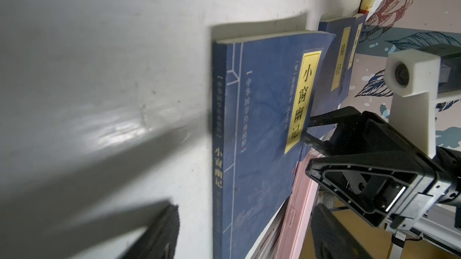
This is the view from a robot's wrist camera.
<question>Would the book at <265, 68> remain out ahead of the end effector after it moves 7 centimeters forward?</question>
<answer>no</answer>
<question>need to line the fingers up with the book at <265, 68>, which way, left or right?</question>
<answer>right</answer>
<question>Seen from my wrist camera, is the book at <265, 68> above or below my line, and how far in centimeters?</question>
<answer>5.4 centimeters up</answer>
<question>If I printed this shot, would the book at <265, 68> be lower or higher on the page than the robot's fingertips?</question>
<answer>higher</answer>
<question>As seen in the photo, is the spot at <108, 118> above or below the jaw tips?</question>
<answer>above</answer>
